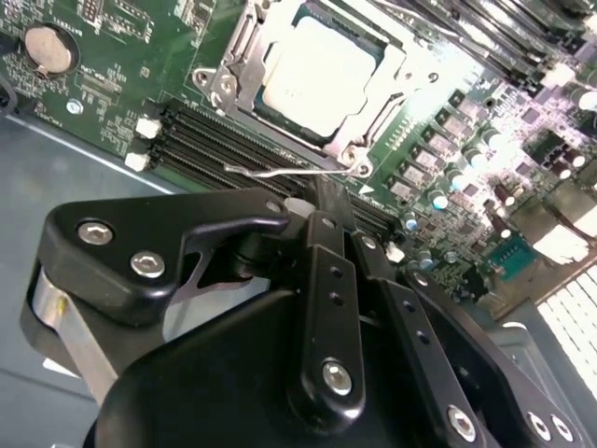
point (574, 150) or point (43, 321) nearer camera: point (43, 321)
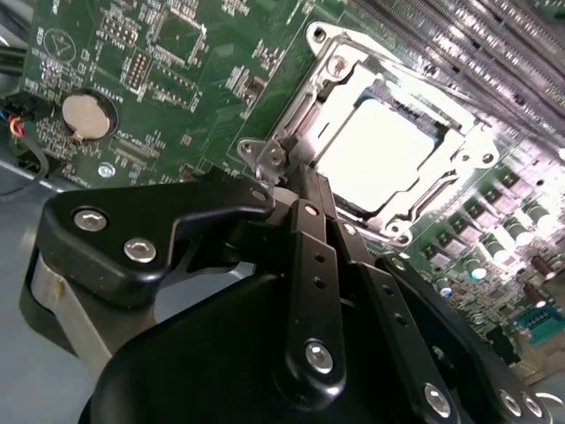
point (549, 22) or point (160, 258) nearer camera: point (160, 258)
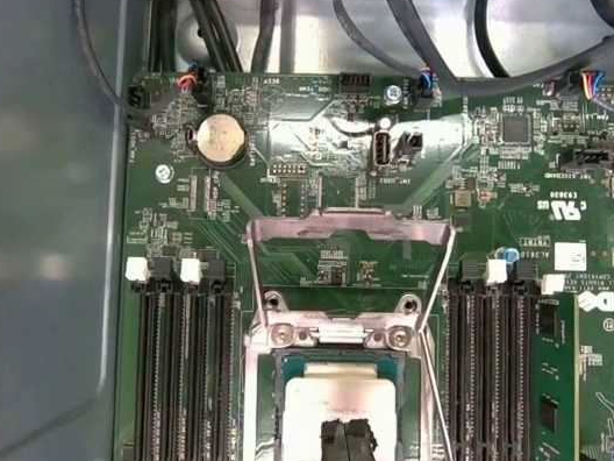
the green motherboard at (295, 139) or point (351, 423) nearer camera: point (351, 423)
